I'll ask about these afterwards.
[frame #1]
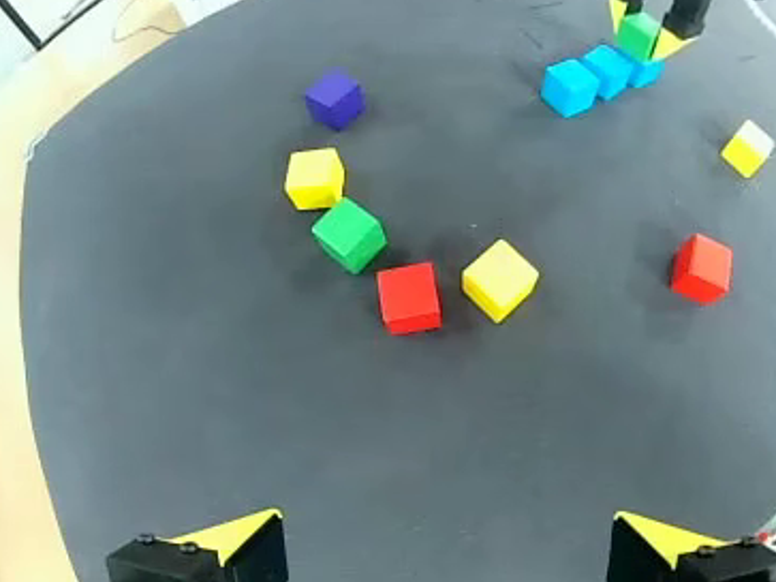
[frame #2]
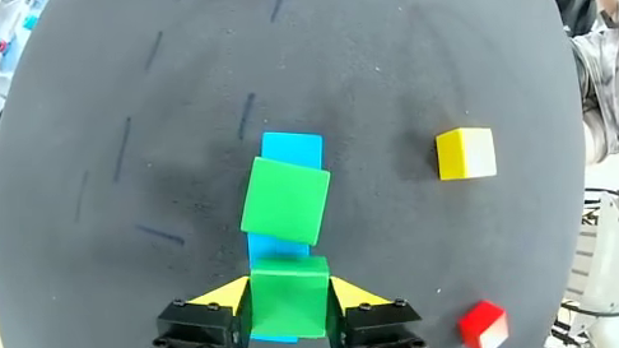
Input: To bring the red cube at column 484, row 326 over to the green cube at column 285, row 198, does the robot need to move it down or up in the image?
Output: up
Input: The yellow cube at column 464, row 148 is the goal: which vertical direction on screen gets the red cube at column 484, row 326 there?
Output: up
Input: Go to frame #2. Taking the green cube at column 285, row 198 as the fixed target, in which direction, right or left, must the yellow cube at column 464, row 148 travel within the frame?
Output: left
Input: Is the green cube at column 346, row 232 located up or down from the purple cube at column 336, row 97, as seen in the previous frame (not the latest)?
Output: down
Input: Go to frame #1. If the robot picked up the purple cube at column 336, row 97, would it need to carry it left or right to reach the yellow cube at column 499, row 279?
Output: right
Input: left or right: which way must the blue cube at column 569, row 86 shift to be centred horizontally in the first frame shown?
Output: left
